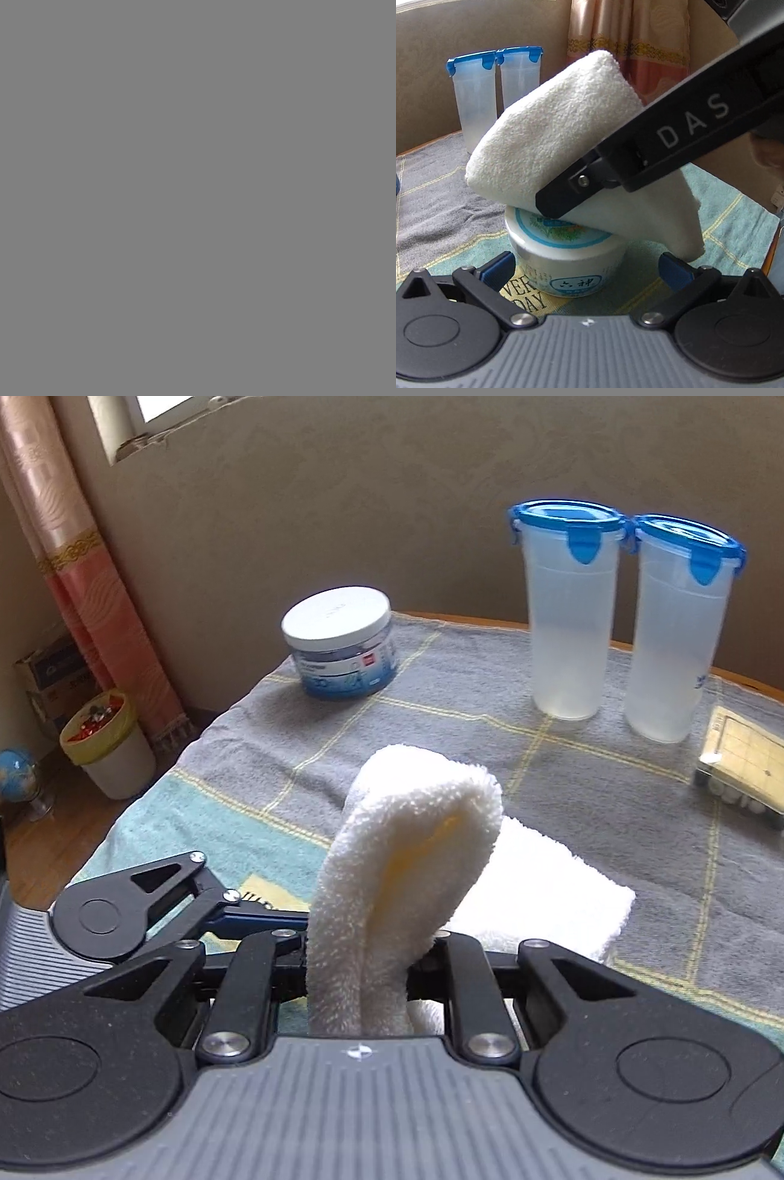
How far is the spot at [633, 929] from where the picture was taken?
21.8 cm
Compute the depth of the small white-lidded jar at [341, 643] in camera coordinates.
36.9 cm
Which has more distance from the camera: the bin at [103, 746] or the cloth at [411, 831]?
the bin
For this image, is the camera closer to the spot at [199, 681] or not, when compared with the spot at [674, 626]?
no
